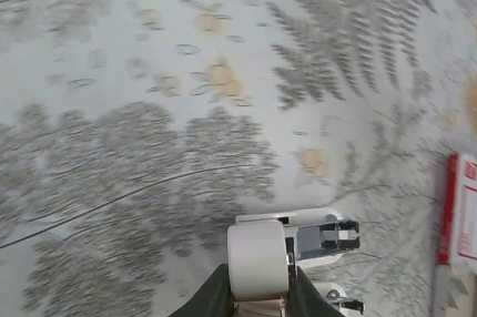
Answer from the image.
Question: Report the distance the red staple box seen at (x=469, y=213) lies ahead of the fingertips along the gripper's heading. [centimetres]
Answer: 8.4

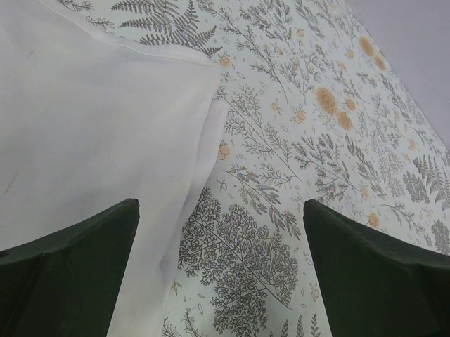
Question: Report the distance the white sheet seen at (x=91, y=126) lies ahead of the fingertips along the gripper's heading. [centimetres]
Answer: 6.7

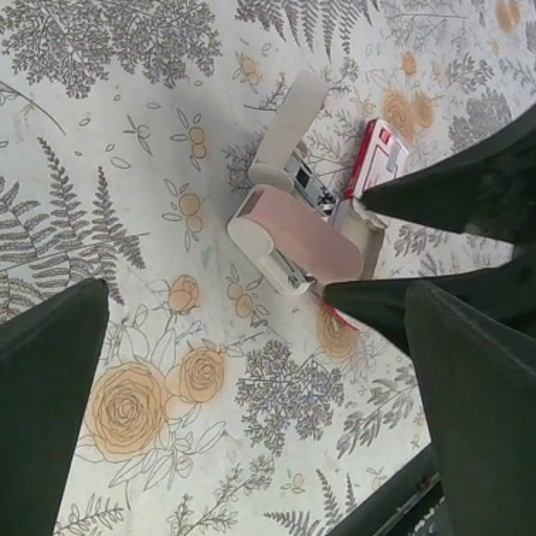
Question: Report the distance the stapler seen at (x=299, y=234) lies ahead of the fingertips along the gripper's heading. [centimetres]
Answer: 8.8

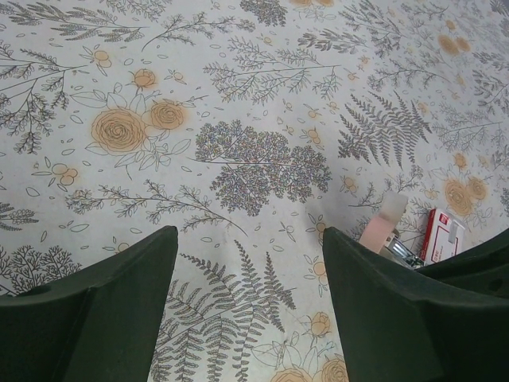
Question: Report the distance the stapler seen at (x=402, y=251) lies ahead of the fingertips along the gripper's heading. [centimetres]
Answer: 5.9

